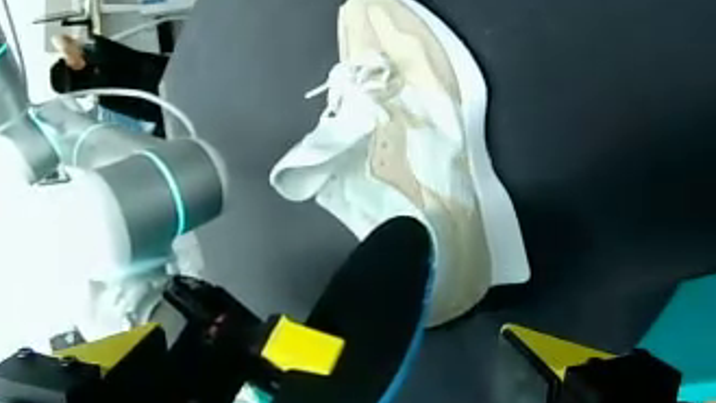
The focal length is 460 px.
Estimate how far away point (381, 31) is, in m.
0.35
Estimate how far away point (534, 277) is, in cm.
32.9
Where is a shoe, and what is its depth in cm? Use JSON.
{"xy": [397, 142], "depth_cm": 30.9}
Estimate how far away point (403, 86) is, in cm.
33.5
